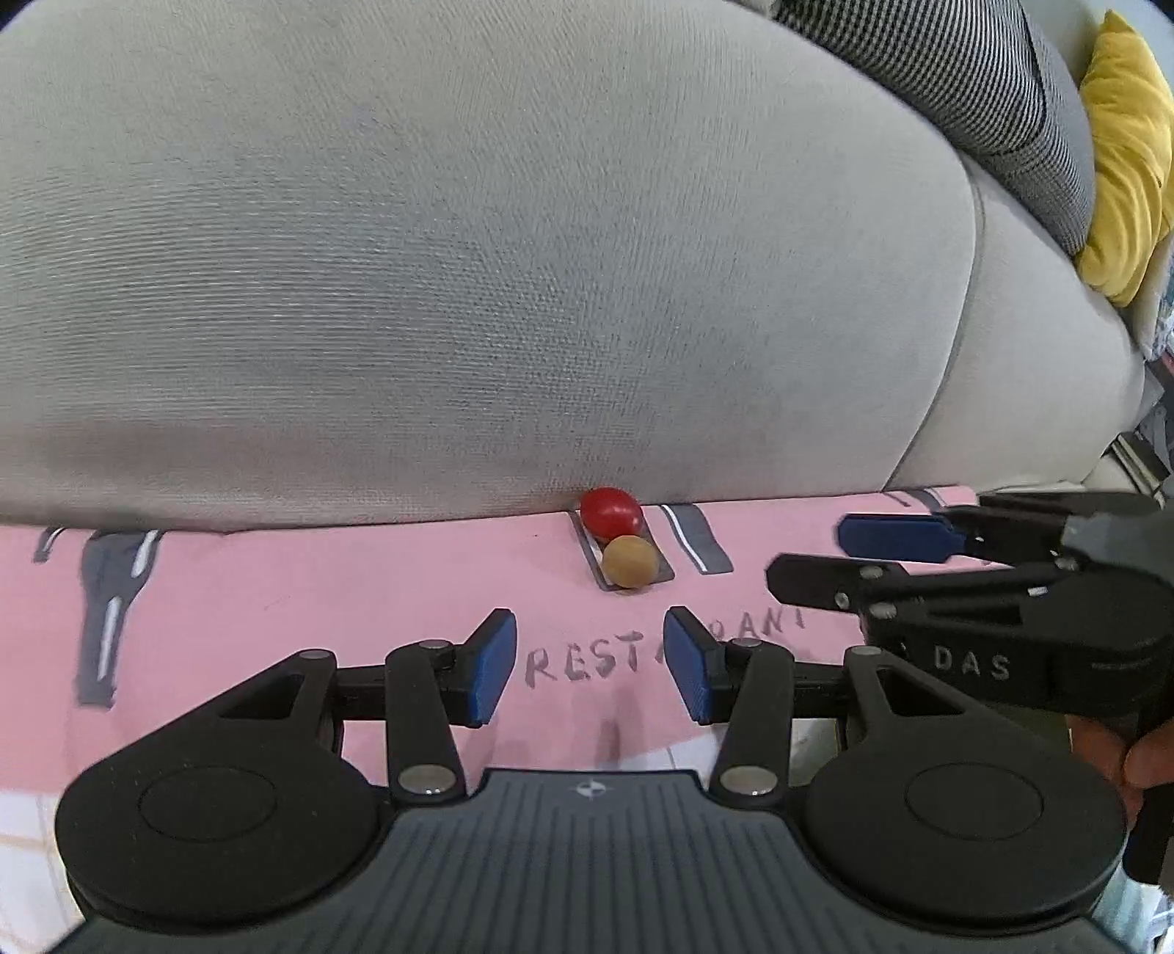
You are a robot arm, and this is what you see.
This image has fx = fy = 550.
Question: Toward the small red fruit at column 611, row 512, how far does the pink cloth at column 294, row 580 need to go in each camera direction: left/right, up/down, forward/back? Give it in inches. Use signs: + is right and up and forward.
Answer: (5.8, 1.2, 2.3)

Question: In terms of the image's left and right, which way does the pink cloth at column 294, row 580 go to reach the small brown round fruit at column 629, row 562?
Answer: right

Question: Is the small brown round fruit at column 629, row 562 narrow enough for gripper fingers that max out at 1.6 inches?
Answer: yes

